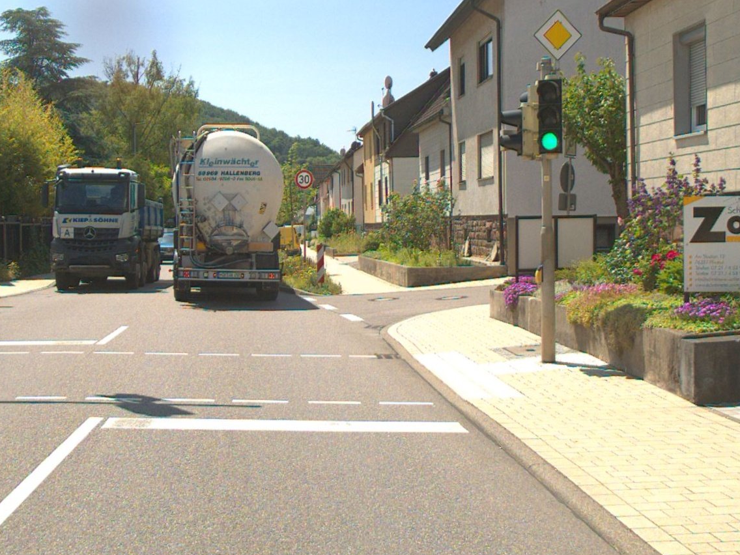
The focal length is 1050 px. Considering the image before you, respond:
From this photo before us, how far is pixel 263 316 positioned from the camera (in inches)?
794

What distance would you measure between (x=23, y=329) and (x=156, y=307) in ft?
18.1

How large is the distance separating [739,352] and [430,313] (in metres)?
10.3

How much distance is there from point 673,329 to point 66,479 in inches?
238

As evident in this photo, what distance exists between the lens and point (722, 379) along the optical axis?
9647 mm

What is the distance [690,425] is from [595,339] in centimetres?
422

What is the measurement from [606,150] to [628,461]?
15.0m

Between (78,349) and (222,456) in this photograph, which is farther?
(78,349)

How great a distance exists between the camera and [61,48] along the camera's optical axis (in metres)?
71.1

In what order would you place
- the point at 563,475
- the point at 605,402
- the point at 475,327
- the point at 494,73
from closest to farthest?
the point at 563,475, the point at 605,402, the point at 475,327, the point at 494,73

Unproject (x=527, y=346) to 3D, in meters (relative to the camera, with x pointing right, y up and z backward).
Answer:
(2.01, -0.85, -13.71)

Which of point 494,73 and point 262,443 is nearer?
point 262,443

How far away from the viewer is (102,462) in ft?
23.4

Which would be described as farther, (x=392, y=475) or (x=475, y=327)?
(x=475, y=327)

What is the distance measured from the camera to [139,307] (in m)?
22.5

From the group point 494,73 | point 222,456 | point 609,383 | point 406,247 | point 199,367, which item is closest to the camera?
point 222,456

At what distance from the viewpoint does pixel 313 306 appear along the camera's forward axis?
76.4 feet

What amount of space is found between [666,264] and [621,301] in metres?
1.10

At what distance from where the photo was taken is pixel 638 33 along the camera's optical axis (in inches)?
709

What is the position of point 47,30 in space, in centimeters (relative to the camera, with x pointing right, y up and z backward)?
(-2207, 1612, -7031)

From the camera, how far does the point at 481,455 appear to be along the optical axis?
7659 millimetres

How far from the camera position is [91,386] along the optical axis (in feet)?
35.1

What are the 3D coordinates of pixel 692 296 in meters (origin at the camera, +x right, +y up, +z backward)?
(3.42, -0.19, -11.45)
